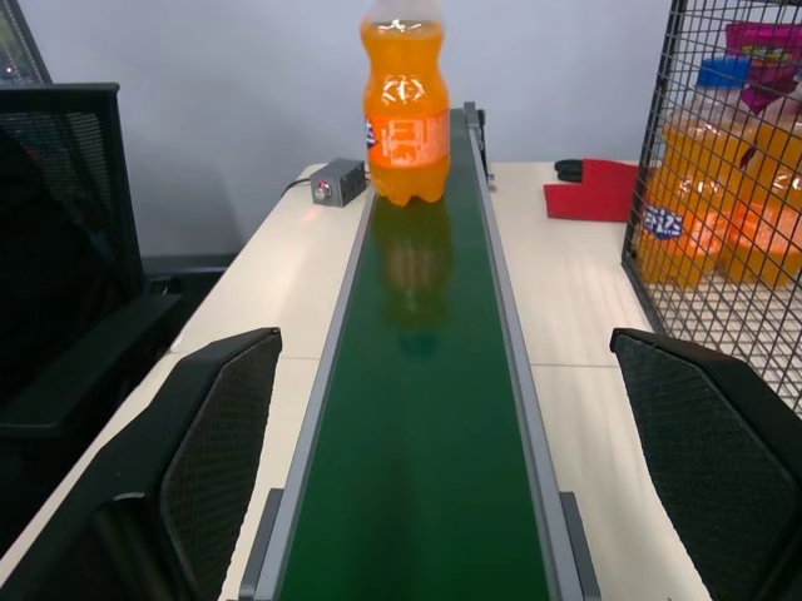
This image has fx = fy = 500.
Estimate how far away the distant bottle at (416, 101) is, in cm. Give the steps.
Real size: about 6.0 cm
Endpoints: (364, 105), (447, 100)
Apparent size = sqrt((447 - 364)^2 + (105 - 100)^2) = 83 px
Depth = focal length * real size / apparent size = 500 * 6.0 / 83 = 36.1 cm
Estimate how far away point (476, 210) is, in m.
0.37
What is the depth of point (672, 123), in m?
0.34
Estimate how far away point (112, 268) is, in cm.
75.7
